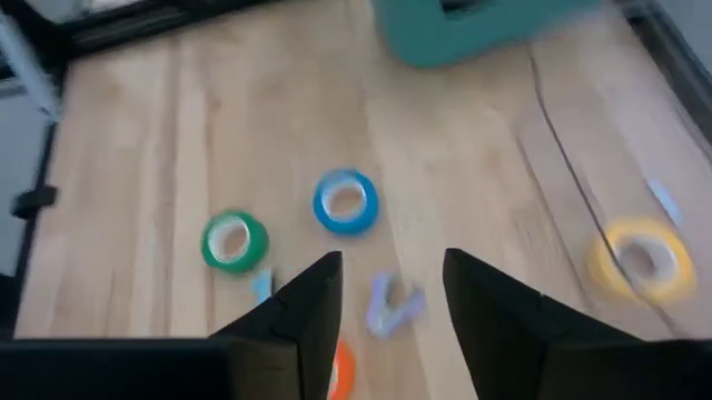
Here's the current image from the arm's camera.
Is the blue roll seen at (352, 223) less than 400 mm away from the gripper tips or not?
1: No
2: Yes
2
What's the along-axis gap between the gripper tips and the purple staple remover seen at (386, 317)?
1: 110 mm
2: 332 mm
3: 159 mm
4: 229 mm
3
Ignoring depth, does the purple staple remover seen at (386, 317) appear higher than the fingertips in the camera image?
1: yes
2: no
2
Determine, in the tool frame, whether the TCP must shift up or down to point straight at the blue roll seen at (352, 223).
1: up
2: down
2
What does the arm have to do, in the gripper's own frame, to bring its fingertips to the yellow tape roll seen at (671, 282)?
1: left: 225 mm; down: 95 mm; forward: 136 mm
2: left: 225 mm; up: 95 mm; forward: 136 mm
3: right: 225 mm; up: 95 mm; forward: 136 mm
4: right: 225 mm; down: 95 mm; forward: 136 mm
4
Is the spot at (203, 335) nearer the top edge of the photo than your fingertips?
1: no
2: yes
1
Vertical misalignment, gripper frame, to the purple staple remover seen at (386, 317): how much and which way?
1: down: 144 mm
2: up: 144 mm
1
